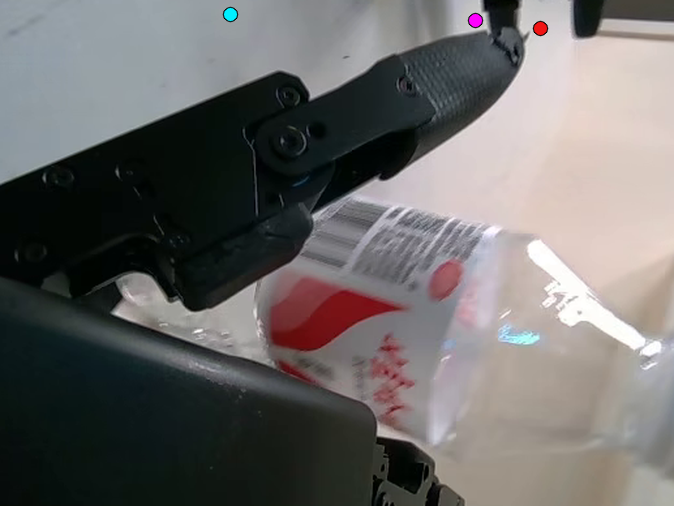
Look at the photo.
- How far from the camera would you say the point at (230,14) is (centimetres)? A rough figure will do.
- 18cm.
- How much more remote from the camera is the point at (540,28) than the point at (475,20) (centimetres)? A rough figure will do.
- 24cm.
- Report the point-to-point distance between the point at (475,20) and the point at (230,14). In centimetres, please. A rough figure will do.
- 27cm.
